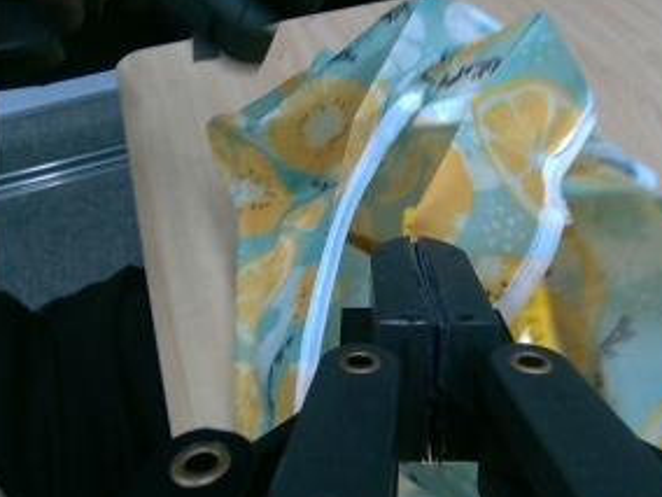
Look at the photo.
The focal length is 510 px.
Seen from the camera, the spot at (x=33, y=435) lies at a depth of 28.5 cm.
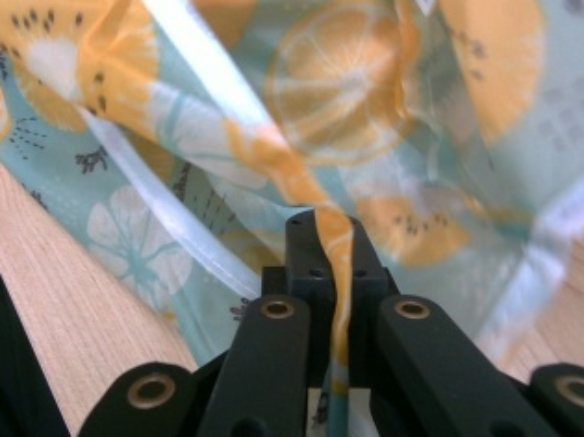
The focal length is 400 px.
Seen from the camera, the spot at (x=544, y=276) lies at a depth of 9.7 cm.
